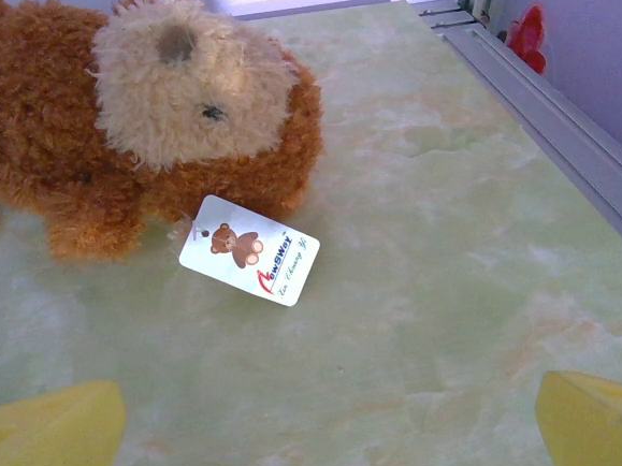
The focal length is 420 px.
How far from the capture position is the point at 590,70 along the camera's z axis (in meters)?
0.32

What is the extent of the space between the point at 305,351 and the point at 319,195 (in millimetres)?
91

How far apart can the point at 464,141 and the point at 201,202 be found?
0.17 meters

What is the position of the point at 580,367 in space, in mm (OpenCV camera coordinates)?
(107, 54, 162)

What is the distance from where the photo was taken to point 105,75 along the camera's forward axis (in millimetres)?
163

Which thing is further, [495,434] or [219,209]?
[219,209]

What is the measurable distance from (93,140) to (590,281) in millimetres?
227

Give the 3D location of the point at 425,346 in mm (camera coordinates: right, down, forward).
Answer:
(48, 47, 172)

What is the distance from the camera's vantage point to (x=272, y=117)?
6.64 inches

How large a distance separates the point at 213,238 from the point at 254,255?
0.060 feet

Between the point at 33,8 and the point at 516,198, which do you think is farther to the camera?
the point at 516,198

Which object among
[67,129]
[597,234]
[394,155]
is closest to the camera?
[67,129]

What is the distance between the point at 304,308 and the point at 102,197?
9.8 centimetres

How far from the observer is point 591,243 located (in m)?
0.20

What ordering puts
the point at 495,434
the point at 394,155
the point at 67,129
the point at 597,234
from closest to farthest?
the point at 495,434 → the point at 67,129 → the point at 597,234 → the point at 394,155

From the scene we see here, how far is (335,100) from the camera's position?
0.955 ft

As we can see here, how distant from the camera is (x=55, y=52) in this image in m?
0.17

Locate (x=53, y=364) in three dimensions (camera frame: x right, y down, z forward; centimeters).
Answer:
(-10.7, 5.5, 17.6)

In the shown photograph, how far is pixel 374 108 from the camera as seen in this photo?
0.927 feet

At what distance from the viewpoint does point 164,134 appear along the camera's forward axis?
0.533 feet

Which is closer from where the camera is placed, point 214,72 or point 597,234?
point 214,72

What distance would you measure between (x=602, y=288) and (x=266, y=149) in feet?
0.53

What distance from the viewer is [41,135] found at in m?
0.17
